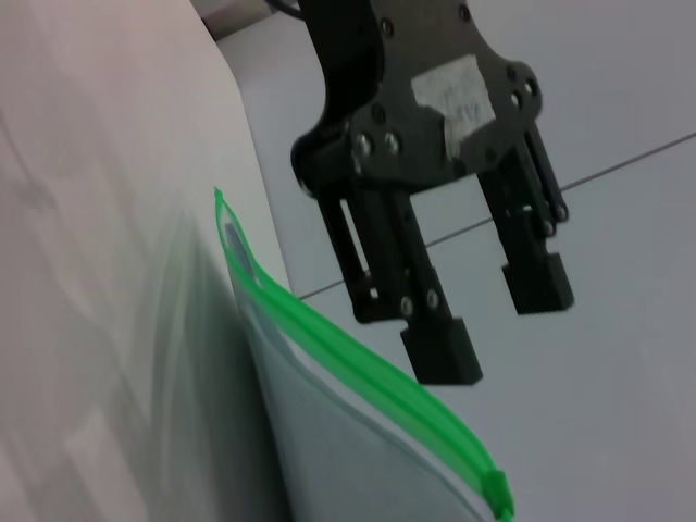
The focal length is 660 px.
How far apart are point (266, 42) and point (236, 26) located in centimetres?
6.2

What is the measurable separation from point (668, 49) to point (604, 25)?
6.2 centimetres

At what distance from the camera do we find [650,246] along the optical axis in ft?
1.700

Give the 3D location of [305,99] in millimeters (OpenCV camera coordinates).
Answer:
(-51, -167, 674)

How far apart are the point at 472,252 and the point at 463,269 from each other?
1.6 centimetres

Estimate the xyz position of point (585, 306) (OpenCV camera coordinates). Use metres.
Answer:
(0.180, 0.034, 0.519)

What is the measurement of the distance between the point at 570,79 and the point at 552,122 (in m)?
0.045

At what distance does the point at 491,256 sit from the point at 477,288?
0.030 meters

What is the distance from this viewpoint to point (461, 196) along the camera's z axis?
0.567 m

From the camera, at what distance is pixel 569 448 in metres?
0.490

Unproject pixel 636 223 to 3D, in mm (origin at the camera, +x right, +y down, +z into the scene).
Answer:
(223, -31, 527)

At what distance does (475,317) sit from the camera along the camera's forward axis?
1.776 feet

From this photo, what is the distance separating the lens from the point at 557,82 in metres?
0.600

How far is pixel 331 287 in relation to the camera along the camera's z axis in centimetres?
58.7

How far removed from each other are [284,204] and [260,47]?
211 millimetres

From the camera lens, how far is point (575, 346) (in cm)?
51.1

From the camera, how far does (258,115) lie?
27.36 inches

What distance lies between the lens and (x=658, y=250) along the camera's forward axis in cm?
51.5
